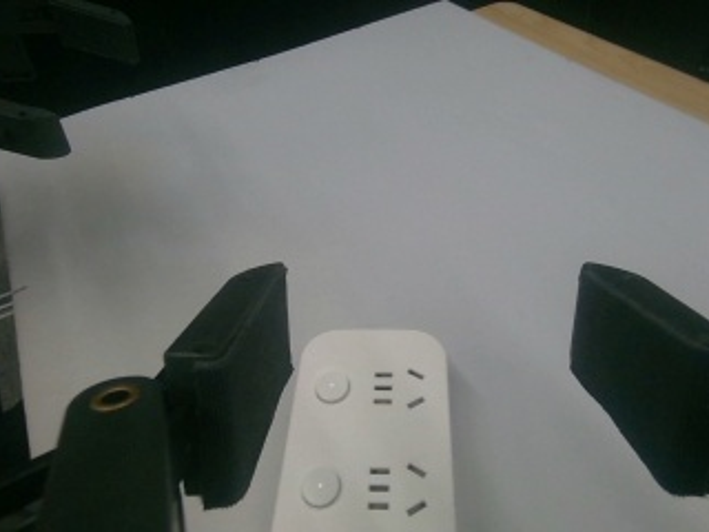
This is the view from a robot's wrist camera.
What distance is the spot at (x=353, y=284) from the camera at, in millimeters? approx. 292 mm
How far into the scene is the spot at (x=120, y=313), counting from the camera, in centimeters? approx. 29.0 cm
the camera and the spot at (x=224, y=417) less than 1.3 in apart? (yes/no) no
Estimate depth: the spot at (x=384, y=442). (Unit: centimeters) approx. 19.2 cm
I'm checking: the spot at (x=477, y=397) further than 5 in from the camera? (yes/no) yes
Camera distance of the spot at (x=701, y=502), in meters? approx. 0.197 m
